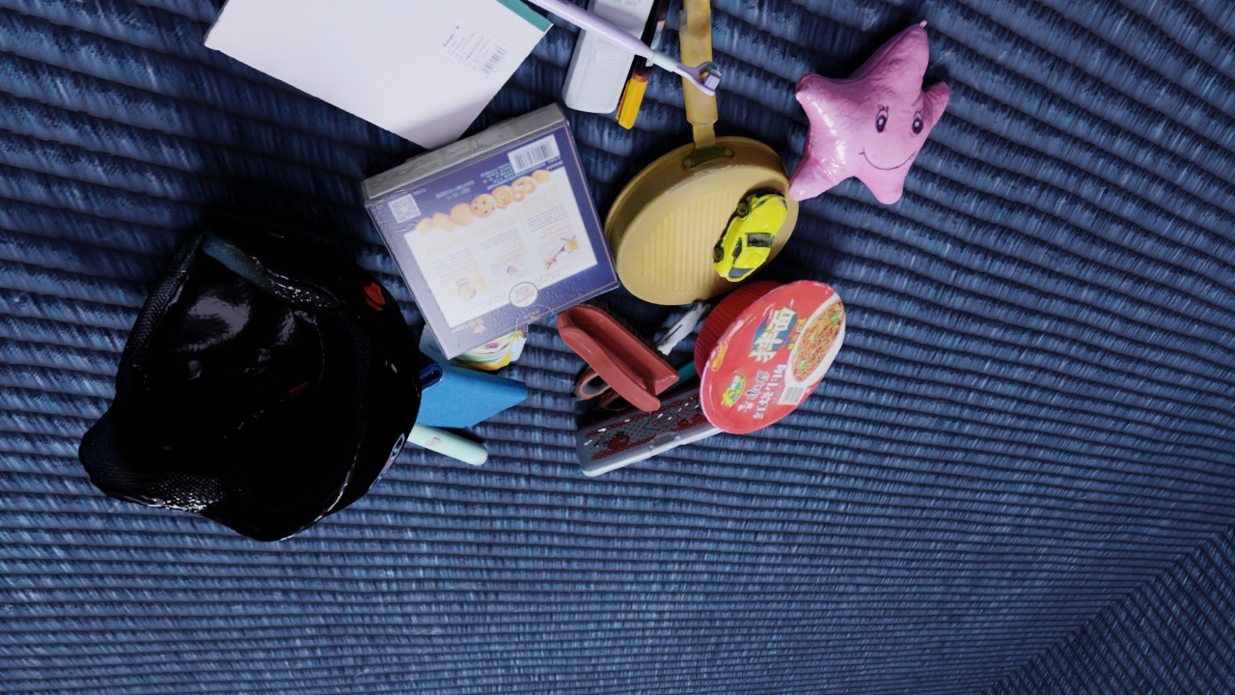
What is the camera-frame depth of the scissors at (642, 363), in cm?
99.6
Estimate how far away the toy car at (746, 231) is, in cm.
84.9
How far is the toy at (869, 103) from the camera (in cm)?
81.6
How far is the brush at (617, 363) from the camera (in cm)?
93.2
